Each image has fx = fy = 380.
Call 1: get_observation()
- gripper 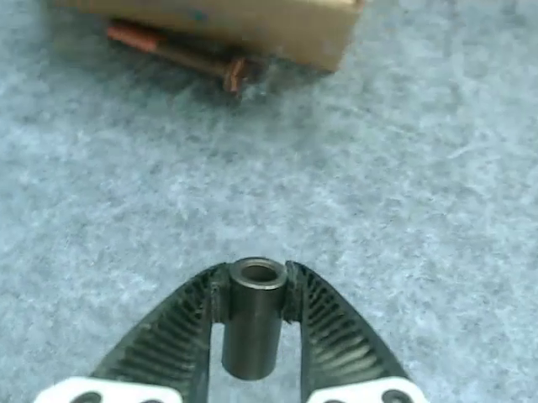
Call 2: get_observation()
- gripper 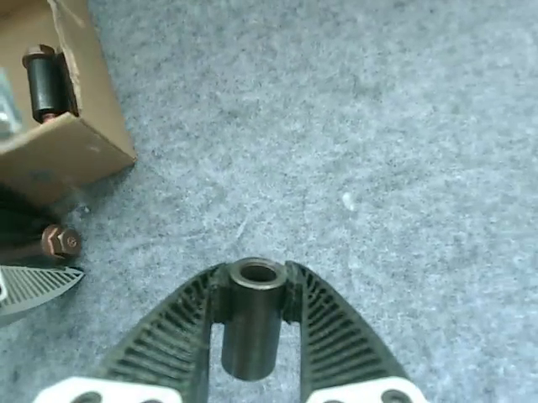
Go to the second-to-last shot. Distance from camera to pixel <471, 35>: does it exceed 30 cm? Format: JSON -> {"answer": false}
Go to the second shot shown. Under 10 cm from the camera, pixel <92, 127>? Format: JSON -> {"answer": false}
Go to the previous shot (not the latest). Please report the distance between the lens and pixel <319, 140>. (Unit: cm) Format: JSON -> {"answer_cm": 17.4}
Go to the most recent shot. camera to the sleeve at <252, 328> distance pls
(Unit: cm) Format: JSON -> {"answer_cm": 11.3}
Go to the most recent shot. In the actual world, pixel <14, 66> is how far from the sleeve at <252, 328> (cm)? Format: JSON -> {"answer_cm": 24.4}
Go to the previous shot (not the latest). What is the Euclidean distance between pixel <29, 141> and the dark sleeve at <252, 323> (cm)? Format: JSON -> {"answer_cm": 14.9}
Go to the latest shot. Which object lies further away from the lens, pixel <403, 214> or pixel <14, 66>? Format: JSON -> {"answer": "pixel <14, 66>"}
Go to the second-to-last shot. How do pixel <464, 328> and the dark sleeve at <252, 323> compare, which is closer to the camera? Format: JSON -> {"answer": "dark sleeve at <252, 323>"}
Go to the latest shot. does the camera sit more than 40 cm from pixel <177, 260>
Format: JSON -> {"answer": false}
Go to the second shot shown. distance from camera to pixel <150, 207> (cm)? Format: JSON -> {"answer_cm": 20.4}
